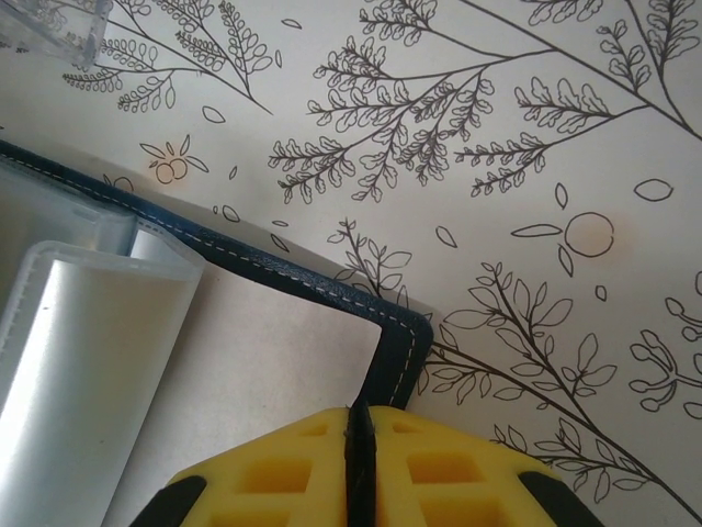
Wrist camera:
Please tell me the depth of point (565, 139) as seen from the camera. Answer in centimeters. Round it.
8

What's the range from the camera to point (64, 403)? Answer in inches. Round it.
3

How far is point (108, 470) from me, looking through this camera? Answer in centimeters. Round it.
9

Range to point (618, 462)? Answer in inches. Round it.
3

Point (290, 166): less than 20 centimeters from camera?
Yes

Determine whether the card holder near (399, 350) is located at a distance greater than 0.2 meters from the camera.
No

